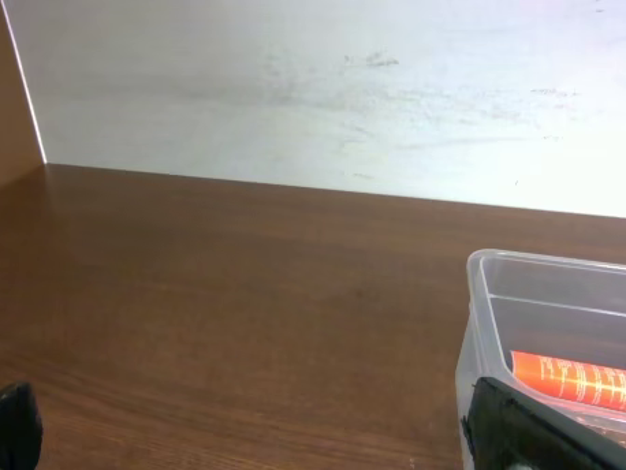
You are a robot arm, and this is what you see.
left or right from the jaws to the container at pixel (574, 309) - Right
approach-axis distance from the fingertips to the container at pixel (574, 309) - 17 centimetres
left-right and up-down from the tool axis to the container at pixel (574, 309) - Right 21 centimetres; down 9 centimetres
